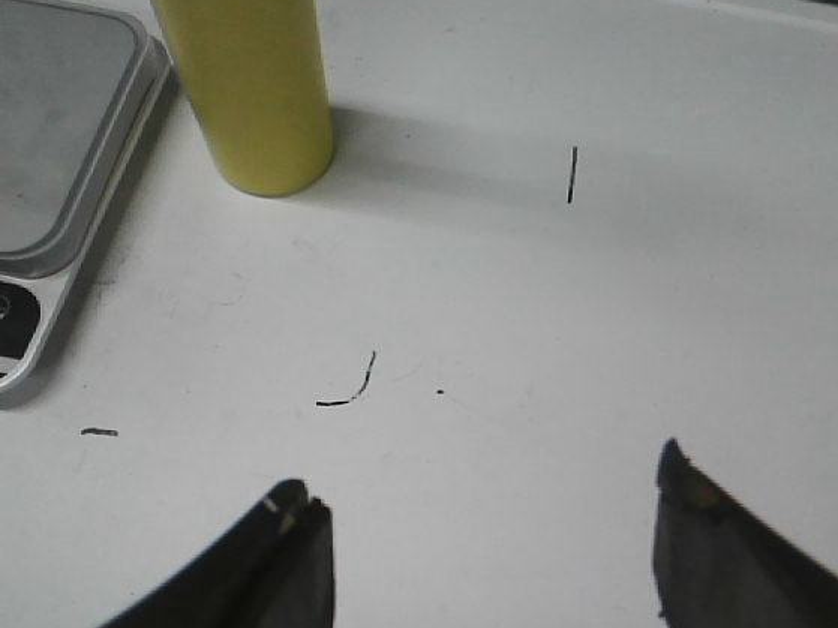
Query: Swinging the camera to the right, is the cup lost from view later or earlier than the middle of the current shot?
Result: Earlier.
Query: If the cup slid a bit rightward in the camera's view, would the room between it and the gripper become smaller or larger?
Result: Smaller.
